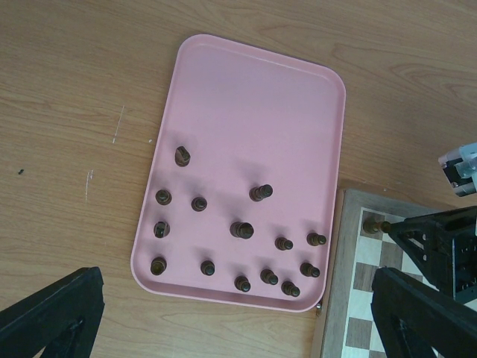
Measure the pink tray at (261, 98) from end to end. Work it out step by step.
True span: about 30.9 cm
Edge pixels: (221, 302), (276, 53)
Span in pixels = sqrt((276 - 221)^2 + (302 - 53)^2) = 255 px
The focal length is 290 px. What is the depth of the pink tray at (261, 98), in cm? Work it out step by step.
Depth = focal length * true span / span in pixels = 290 * 30.9 / 255 = 35.1 cm
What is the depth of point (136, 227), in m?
0.320
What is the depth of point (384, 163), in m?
0.391
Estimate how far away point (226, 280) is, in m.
0.327
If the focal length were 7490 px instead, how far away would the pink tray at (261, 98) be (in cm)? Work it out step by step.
Depth = focal length * true span / span in pixels = 7490 * 30.9 / 255 = 907.6 cm
